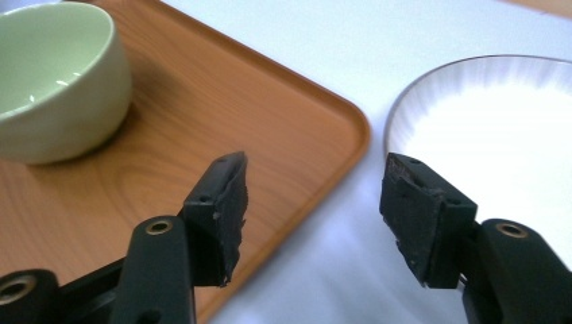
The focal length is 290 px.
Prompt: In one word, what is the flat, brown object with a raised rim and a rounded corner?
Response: Tray

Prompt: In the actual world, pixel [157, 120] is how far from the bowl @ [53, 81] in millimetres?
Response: Measured in 3D, the distance from pixel [157, 120] to the bowl @ [53, 81] is 106 mm.

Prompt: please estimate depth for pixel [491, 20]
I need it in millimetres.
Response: Looking through the camera, pixel [491, 20] is about 275 mm away.

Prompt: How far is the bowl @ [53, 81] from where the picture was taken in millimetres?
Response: From the lens, the bowl @ [53, 81] is about 245 mm away.

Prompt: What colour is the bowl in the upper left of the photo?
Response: The bowl in the upper left is pale green.

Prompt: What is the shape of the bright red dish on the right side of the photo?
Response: The dish on the right is round, but it is white rather than red.

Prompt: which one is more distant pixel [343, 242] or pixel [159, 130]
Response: From the camera's viewpoint, the farther of pixel [343, 242] and pixel [159, 130] is pixel [159, 130].

